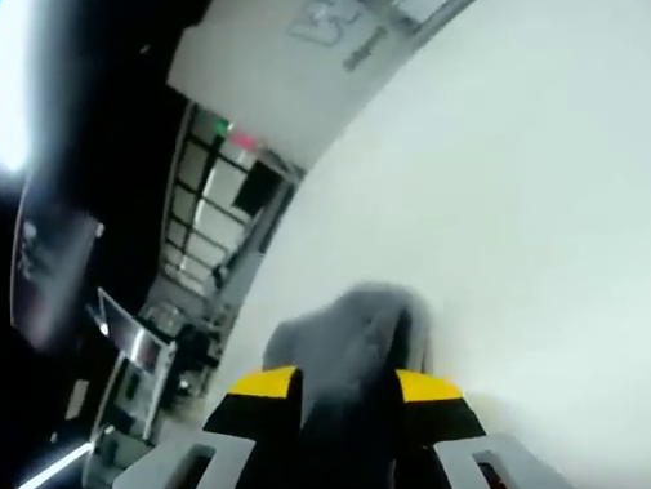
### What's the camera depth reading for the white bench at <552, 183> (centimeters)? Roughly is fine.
11 cm

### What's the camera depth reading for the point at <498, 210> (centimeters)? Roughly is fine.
14 cm

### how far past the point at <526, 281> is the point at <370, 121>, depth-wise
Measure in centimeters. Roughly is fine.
54 cm

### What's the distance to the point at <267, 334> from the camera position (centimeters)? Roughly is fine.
40 cm

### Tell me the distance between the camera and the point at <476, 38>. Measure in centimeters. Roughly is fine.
32 cm

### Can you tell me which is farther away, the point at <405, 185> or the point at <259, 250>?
the point at <259, 250>

